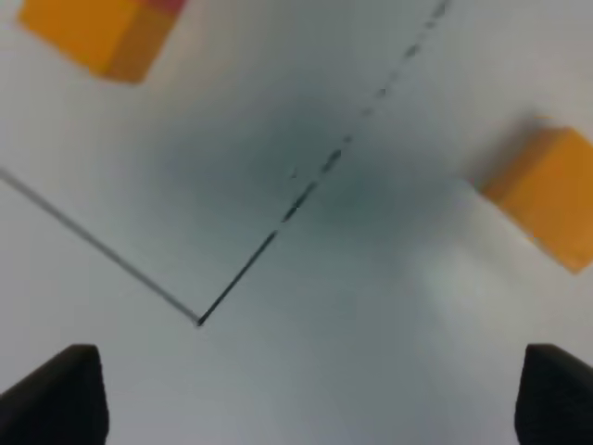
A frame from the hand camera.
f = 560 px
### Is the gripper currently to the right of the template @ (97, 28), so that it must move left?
Yep.

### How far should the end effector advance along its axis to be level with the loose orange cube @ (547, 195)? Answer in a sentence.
That'd be 11.0cm.

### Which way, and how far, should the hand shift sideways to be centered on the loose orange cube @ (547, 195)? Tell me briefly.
Just about 9.5cm to the right.

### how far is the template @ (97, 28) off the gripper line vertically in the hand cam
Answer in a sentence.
Move 5.9cm up.

